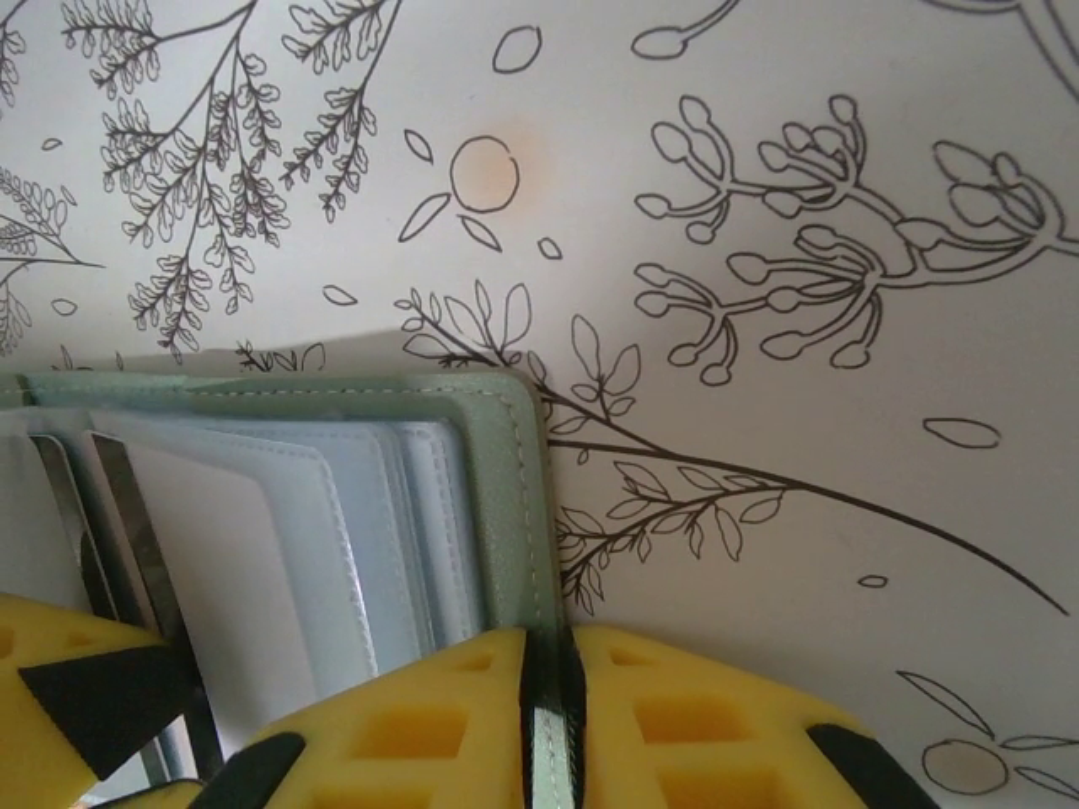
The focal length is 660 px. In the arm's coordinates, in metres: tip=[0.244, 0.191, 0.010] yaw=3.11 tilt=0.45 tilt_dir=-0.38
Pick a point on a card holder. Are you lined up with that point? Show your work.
Card holder: pixel (508, 457)
Where the gripper would land: (552, 654)
Offset right in the image ≈ -0.004 m
Offset up in the image ≈ 0.031 m
Image right, in the arm's axes = (cos(yaw), sin(yaw)) = (cos(3.11), sin(3.11)) = (-1.000, 0.032)
Image up, in the arm's axes = (-sin(yaw), cos(yaw)) = (-0.032, -1.000)
Move = offset right * image right + offset up * image up = -0.004 * (-1.000, 0.032) + 0.031 * (-0.032, -1.000) = (0.003, -0.031) m
Target = tip + move = (0.244, 0.191) + (0.003, -0.031) = (0.247, 0.160) m
Length of the move = sqrt(0.003^2 + (-0.031)^2) = 0.031 m
Lined up (within 0.02 m)? 0.031 >= 0.02, so no
